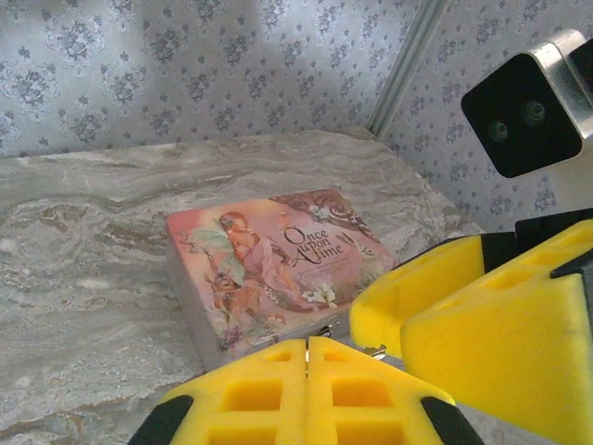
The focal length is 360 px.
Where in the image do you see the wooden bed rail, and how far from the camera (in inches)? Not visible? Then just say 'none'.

none

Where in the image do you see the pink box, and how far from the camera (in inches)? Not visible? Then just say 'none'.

(269, 269), 15.3 inches

